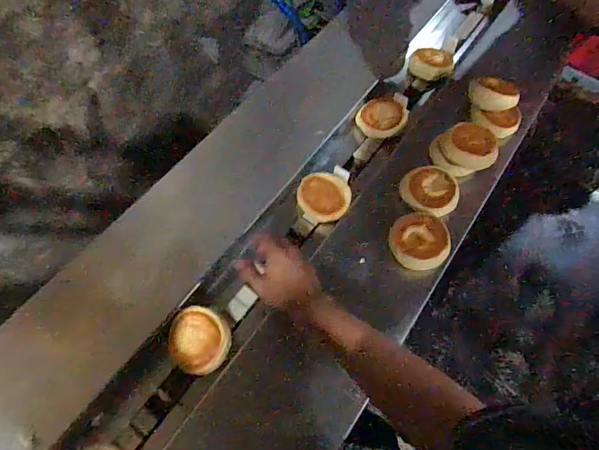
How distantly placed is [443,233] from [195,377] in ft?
1.279

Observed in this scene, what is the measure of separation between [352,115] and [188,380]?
1.698ft

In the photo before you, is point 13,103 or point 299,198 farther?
point 13,103

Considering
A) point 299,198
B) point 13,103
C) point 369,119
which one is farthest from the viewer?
point 13,103

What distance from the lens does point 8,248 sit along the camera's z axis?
1.116 metres

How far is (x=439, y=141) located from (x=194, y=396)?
52.8 centimetres

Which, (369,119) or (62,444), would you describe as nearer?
(62,444)

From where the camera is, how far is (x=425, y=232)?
22.64 inches

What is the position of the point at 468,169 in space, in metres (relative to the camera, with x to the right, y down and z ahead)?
(0.267, -0.088, 0.653)

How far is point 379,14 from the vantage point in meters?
0.850

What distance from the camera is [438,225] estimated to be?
1.918 ft

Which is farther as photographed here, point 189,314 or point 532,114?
point 532,114

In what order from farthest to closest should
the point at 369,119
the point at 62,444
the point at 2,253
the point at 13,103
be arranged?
the point at 2,253 → the point at 13,103 → the point at 369,119 → the point at 62,444

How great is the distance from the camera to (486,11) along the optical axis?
0.971m

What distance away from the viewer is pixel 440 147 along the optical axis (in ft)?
2.200

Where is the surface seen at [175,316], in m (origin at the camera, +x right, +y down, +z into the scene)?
(-0.167, 0.124, 0.557)

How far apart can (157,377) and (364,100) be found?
0.580m

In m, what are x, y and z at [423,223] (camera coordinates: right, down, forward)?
(0.174, -0.002, 0.578)

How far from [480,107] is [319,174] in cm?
31.5

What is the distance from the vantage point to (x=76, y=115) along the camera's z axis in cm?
109.7

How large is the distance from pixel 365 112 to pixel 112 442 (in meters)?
0.644

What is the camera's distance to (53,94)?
1019mm

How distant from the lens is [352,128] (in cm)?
76.6
